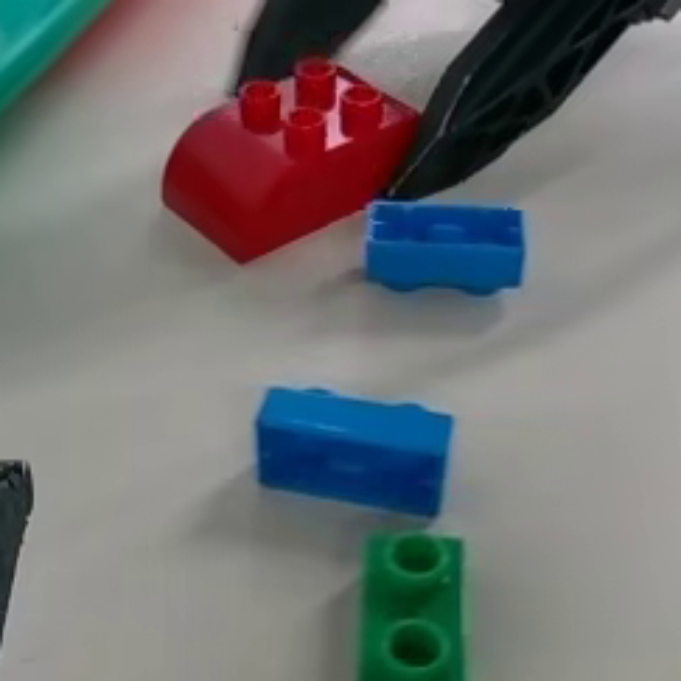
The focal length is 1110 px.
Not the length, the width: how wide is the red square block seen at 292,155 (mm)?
35 millimetres

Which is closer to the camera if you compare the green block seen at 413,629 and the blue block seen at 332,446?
The green block

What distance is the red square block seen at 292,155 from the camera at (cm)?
23.5 centimetres

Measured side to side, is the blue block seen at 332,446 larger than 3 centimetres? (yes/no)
No

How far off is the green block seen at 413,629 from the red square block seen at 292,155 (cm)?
11.8 centimetres

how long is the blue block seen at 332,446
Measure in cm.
3.3 centimetres

